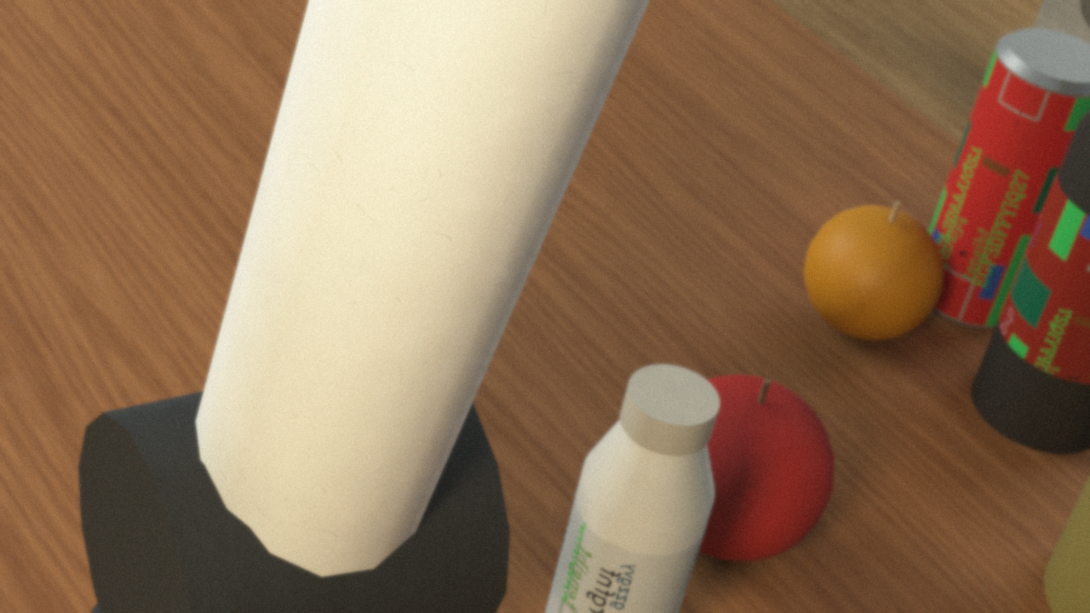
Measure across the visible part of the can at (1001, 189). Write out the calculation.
Physical size ≈ 14.0 cm
Opposite edges: (953, 322), (1059, 32)
Size in the image = √((1059 − 953)² + (322 − 32)²) = 309 px
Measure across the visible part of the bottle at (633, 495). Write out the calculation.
Physical size ≈ 4.3 cm
Opposite edges: (580, 481), (708, 515)
Size in the image = √((708 − 580)² + (515 − 481)²) = 132 px
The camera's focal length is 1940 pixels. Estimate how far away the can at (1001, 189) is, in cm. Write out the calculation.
Distance from the camera = focal length × physical size ÷ size in the image = 1940 × 14.0 ÷ 309 = 87.9 cm
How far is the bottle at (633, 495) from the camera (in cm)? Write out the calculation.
Distance from the camera = focal length × physical size ÷ size in the image = 1940 × 4.3 ÷ 132 = 63.2 cm
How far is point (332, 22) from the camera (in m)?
0.417
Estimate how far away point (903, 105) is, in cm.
105.9
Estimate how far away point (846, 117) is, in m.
1.037
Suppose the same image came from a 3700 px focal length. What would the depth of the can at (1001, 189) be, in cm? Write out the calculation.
Distance from the camera = focal length × physical size ÷ size in the image = 3700 × 14.0 ÷ 309 = 167.6 cm
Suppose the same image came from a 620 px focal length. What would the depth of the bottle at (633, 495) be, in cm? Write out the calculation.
Distance from the camera = focal length × physical size ÷ size in the image = 620 × 4.3 ÷ 132 = 20.2 cm
